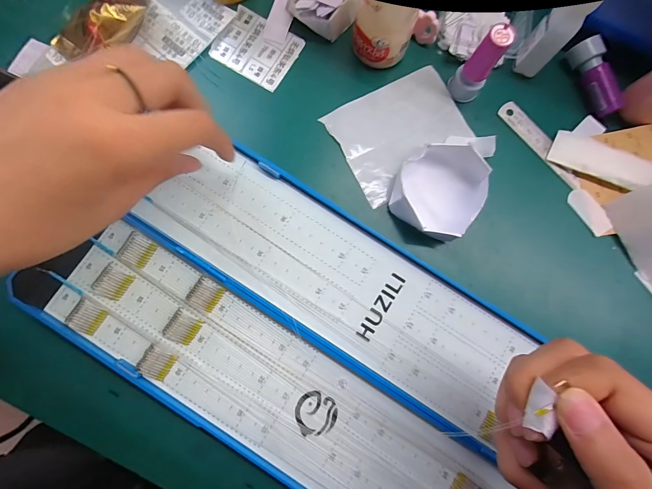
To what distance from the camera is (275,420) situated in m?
0.227

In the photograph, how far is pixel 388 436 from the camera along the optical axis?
22.9cm

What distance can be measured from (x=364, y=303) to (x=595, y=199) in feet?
0.641

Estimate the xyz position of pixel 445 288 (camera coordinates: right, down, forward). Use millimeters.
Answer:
(88, 32, 244)

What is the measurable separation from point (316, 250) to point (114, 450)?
19.2 centimetres

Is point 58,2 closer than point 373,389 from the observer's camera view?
No

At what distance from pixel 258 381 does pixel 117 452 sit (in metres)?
0.104

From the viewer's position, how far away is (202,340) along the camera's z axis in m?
0.232

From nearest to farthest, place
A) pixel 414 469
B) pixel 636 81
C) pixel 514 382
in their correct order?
pixel 514 382 → pixel 414 469 → pixel 636 81

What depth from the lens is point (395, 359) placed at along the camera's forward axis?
236mm

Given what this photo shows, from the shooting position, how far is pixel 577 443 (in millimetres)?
134

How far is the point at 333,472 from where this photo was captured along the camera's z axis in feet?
0.735

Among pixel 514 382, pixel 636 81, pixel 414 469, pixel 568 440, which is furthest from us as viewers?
pixel 636 81

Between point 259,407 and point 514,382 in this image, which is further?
point 259,407

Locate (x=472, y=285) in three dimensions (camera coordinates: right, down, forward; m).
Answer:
(0.110, 0.031, 0.251)

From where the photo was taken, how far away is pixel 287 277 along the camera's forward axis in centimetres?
24.0

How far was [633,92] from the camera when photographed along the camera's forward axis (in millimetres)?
248

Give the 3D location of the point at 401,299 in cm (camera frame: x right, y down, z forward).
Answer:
(5.5, 4.0, 24.2)

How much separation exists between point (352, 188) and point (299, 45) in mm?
126

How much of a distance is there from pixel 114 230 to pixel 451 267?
0.819ft

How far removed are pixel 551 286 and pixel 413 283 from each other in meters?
0.104

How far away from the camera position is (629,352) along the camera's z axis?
0.254 meters

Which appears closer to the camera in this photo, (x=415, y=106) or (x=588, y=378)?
(x=588, y=378)
